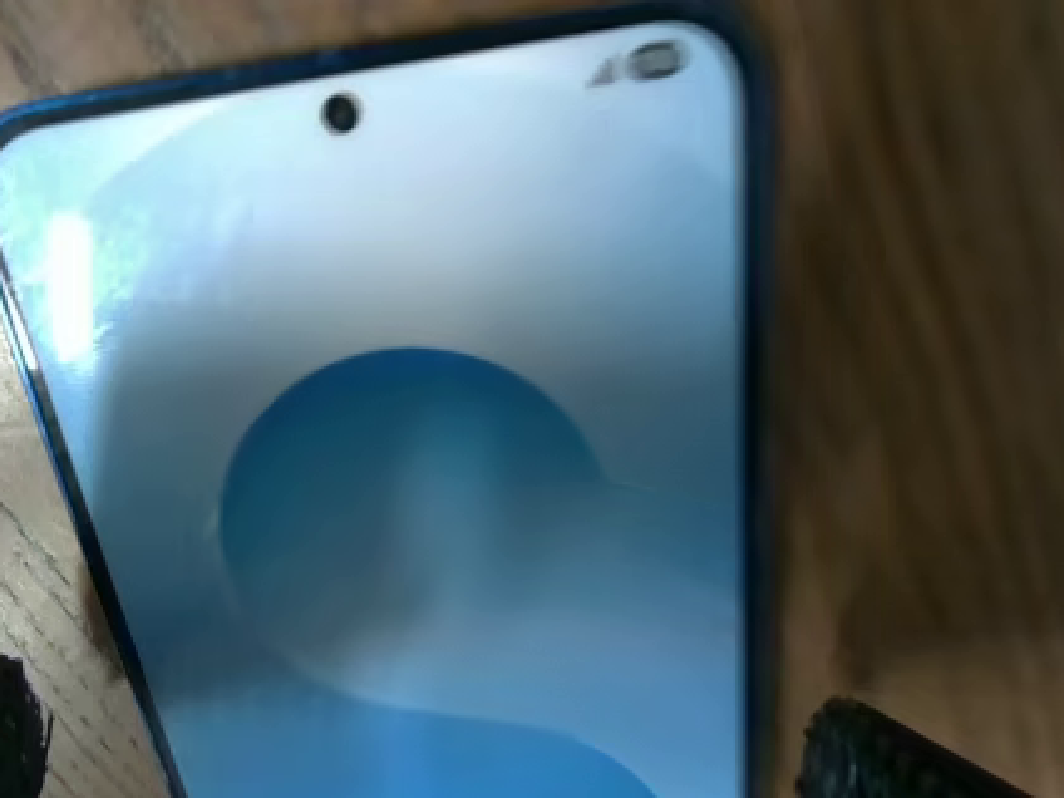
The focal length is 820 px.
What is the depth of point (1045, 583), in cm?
10.5
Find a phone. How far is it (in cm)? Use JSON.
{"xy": [377, 277], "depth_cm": 8.5}
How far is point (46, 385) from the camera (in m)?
0.092
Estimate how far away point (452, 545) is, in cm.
9.6
